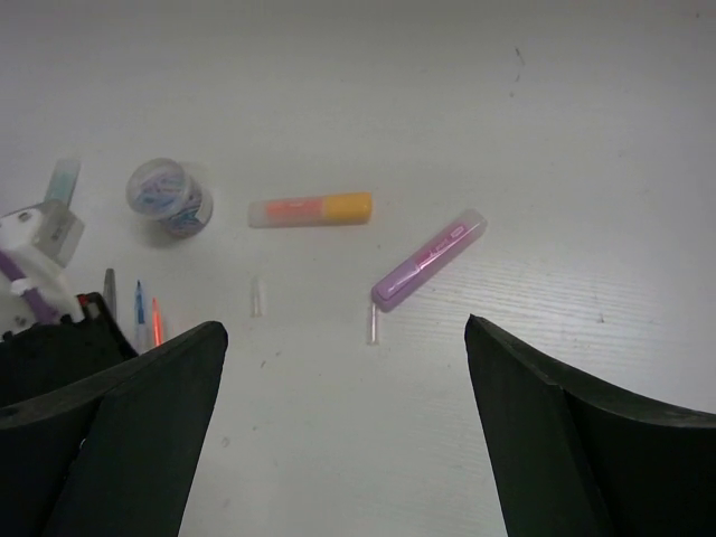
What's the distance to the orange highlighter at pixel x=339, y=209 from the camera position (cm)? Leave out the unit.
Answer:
40.1
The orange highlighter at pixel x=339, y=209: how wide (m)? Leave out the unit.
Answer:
0.026
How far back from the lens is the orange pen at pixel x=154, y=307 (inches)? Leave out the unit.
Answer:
16.2
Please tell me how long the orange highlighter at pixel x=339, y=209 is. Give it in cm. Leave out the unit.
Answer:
12.1
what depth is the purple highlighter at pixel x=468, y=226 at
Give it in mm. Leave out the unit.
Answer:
383
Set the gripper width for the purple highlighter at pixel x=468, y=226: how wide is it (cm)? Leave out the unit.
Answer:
2.5
